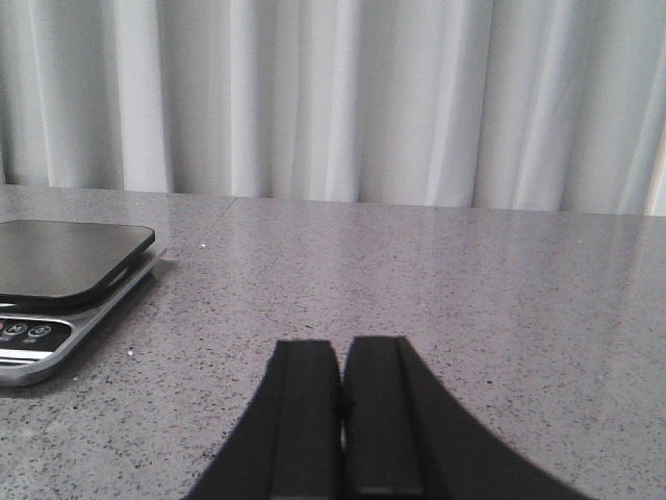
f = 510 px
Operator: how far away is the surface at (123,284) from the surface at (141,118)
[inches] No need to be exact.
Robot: about 15 in
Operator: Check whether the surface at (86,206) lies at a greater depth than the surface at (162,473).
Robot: yes
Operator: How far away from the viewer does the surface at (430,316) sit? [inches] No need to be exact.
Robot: about 16 in
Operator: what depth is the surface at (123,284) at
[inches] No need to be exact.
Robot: about 15 in
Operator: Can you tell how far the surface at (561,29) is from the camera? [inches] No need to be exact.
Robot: about 25 in
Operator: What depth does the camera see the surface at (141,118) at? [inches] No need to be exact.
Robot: about 27 in
